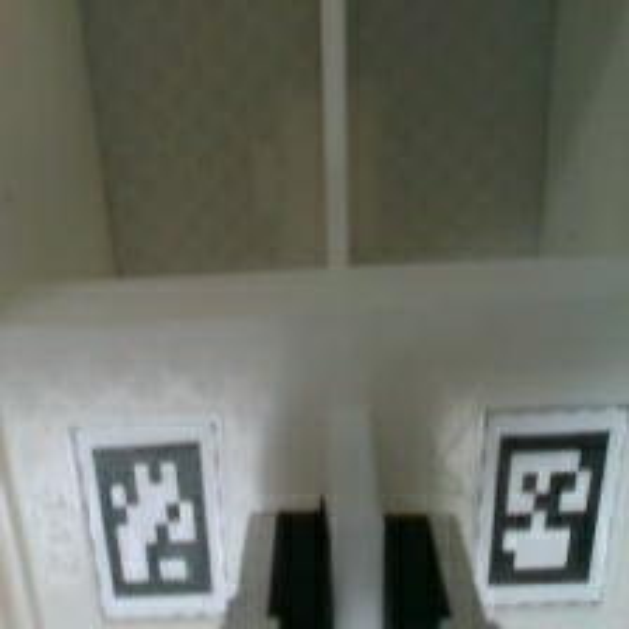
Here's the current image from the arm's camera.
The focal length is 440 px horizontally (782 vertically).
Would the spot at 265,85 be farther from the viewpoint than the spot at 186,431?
yes
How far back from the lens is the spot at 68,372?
approximately 7.7 centimeters
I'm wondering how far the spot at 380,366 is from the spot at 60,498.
approximately 6.1 centimeters
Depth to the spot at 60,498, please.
approximately 8.3 centimeters
